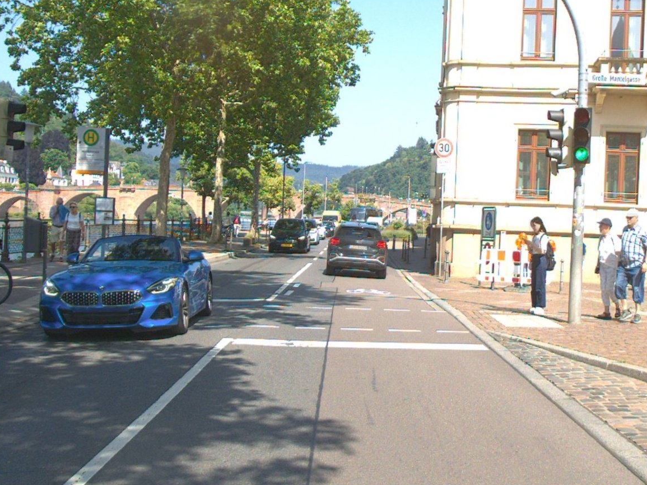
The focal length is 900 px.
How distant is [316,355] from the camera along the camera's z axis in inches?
410

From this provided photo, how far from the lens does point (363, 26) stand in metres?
32.1

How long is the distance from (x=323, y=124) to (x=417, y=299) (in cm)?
3166

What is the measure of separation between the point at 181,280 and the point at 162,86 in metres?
23.3

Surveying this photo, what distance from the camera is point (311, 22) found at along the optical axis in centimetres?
3196

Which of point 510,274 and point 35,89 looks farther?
point 35,89

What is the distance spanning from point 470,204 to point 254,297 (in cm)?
1163

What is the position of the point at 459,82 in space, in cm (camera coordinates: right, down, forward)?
(428, -481, 2819)

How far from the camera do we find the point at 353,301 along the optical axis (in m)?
18.1

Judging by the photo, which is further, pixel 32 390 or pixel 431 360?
pixel 431 360

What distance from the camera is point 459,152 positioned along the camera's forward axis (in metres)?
28.2

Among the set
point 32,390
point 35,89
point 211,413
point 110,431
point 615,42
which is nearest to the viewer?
point 110,431

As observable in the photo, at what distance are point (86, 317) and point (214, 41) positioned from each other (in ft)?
62.9

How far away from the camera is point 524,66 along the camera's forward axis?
27833mm

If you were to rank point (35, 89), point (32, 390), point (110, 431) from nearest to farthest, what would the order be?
point (110, 431)
point (32, 390)
point (35, 89)

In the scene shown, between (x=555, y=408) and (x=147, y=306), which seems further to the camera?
(x=147, y=306)

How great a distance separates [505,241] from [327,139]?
113 ft

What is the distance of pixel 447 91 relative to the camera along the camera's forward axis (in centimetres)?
2831

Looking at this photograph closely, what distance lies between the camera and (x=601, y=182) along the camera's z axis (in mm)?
27548

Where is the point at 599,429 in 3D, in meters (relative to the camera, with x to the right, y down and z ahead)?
(2.08, 1.34, 6.75)

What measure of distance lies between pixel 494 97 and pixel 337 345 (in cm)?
1829

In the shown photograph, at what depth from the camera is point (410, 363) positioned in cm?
985

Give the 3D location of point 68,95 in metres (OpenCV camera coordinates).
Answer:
(-9.83, -5.42, 35.34)
